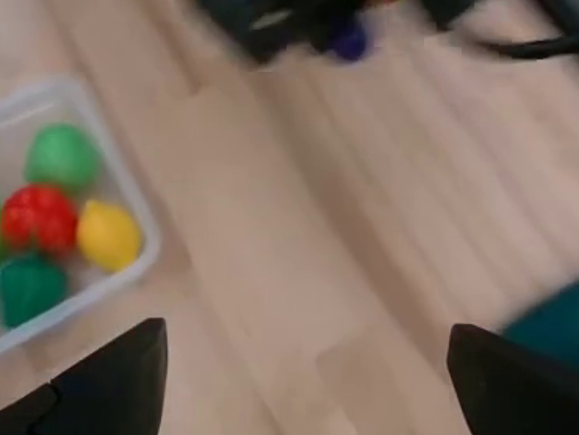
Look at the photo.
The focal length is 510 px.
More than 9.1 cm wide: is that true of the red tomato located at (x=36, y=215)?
No.
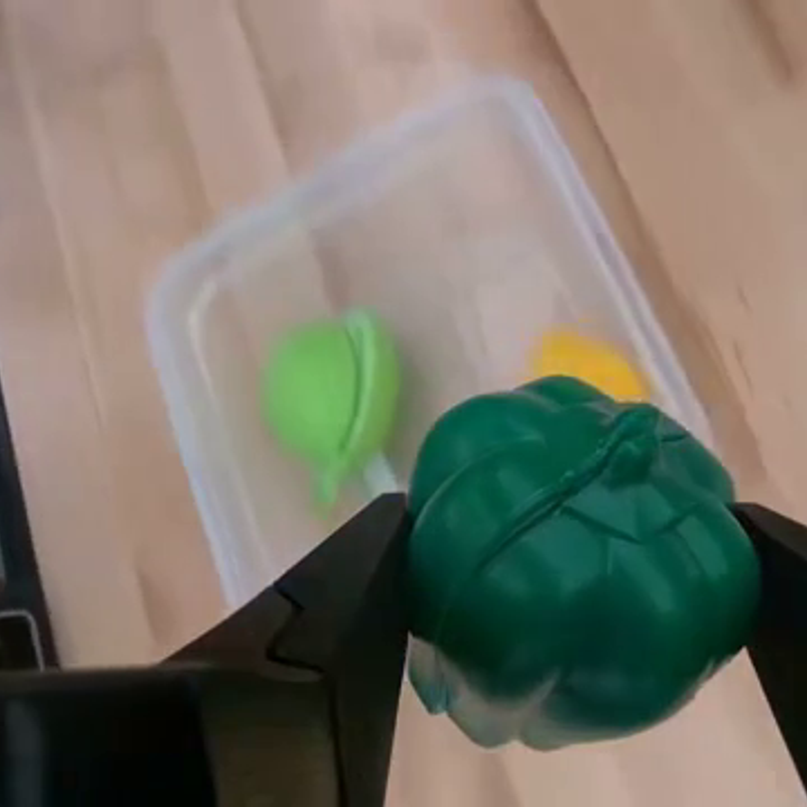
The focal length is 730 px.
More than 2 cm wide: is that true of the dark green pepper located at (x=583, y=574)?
Yes.
